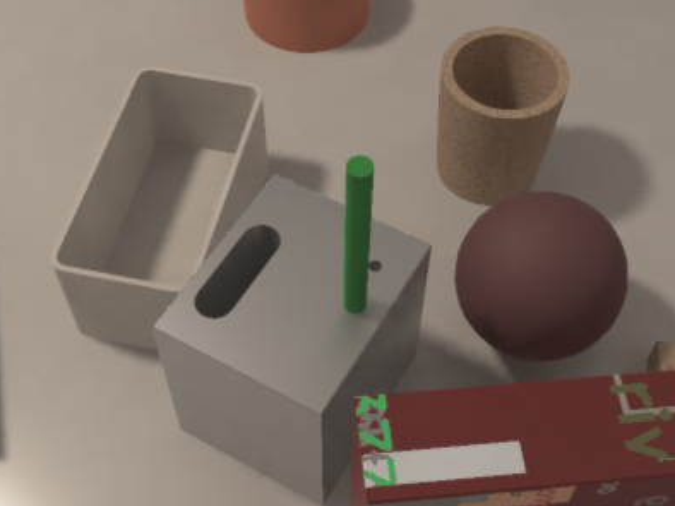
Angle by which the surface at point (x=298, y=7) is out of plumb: 0°
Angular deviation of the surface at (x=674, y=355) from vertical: 90°
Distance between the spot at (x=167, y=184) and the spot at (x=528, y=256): 0.178 m
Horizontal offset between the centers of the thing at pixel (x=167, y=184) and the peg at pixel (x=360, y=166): 0.111 m
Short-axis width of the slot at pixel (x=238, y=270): 0.014 m
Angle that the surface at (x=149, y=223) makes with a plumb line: 90°
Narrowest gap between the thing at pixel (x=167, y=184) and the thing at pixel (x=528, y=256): 0.093 m
